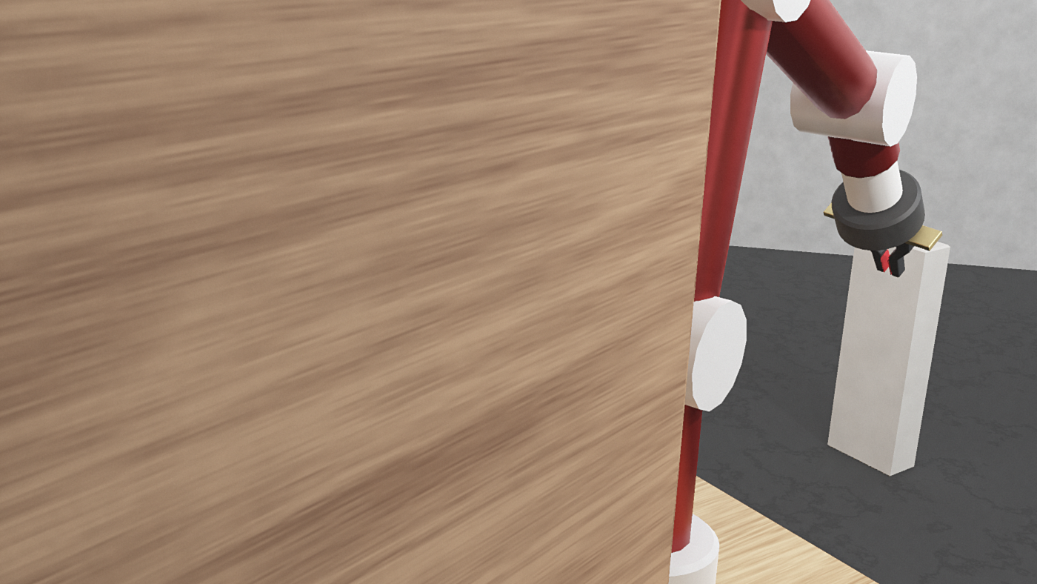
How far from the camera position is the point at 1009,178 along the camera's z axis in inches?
142.85

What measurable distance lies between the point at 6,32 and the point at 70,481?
0.414 feet

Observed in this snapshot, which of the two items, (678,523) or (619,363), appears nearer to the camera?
(619,363)

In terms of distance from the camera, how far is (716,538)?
0.82 m

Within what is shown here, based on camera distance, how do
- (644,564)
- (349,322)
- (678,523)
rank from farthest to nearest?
(678,523) > (644,564) > (349,322)

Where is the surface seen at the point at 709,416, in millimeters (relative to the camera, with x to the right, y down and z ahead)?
(429, 278, 2598)

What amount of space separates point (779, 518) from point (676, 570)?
147.5cm

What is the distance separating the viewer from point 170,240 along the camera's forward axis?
33.8cm

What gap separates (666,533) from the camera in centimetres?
64.3

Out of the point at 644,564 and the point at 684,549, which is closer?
the point at 644,564

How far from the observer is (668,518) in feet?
2.10

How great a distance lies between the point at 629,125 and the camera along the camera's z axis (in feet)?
1.69

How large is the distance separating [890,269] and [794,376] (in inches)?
69.20

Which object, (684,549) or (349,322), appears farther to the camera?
(684,549)

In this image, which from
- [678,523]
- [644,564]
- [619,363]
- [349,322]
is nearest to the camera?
[349,322]

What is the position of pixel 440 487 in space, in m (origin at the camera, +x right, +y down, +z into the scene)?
(-0.032, 0.079, 0.469)

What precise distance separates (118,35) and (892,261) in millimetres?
917

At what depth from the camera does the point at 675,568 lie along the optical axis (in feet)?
2.56

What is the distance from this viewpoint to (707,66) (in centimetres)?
55.8

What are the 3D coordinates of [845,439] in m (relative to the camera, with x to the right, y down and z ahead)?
(0.685, 0.310, 2.433)

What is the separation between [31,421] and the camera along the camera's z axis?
317 mm

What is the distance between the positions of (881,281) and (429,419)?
6.509 ft

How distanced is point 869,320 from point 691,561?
165.3 cm
